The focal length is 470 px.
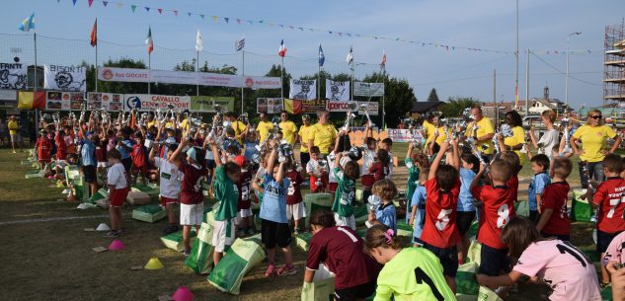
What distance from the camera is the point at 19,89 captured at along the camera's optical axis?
26.2 metres

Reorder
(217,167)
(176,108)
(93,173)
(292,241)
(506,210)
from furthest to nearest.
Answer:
(176,108) → (93,173) → (292,241) → (217,167) → (506,210)

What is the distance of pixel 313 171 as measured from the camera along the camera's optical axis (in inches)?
375

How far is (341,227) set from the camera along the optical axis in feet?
14.1

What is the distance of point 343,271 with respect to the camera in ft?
13.2

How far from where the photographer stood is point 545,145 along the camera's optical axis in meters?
9.70

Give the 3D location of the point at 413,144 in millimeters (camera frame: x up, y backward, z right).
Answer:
(111, -8797, 1882)

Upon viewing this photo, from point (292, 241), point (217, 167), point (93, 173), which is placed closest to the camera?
point (217, 167)

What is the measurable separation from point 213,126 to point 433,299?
4908mm

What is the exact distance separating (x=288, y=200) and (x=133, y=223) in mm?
3338

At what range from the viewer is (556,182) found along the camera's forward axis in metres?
5.54

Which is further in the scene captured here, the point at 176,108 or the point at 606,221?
the point at 176,108

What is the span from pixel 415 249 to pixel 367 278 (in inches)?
37.2

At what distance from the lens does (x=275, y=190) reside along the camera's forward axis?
602 centimetres

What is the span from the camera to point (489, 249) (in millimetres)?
4953

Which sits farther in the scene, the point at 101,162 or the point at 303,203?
the point at 101,162

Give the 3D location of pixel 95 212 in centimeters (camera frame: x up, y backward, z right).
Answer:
(-129, -974, -449)

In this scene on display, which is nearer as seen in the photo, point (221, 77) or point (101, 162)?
point (101, 162)

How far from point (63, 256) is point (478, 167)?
5975 mm

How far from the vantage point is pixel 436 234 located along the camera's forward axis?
4855mm

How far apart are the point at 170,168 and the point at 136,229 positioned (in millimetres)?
1429

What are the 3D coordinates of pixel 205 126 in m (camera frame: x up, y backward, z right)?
(0.46, -9.19, -2.08)

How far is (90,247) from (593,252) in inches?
302
